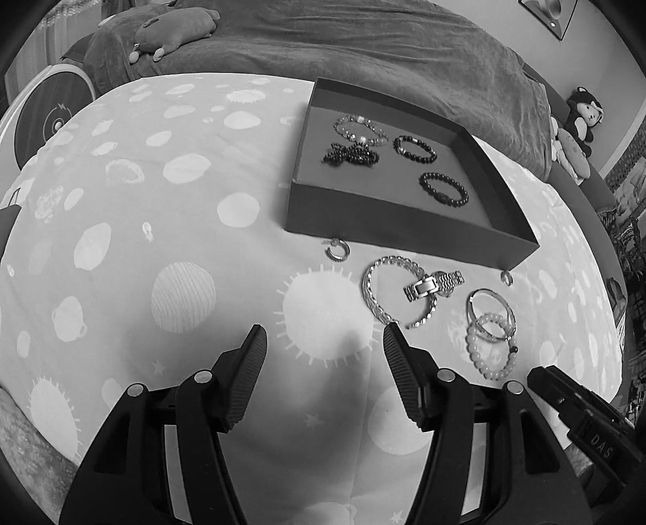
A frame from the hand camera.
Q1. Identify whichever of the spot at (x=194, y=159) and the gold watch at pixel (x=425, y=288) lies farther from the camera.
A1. spot at (x=194, y=159)

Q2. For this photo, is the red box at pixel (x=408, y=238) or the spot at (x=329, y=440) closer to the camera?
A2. spot at (x=329, y=440)

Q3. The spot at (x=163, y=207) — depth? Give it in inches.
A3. 6.7

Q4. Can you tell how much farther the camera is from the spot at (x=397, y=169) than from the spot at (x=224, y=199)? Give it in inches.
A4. 3.0

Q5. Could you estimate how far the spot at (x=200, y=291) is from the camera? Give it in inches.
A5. 5.7

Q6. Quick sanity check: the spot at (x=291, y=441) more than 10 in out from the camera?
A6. no

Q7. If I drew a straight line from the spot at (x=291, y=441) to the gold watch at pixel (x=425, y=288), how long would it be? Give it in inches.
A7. 5.4

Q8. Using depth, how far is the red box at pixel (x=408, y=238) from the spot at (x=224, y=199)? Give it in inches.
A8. 5.9

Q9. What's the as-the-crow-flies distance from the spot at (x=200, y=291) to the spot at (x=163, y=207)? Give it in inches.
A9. 3.4

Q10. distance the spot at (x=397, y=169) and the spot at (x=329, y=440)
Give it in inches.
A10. 10.5

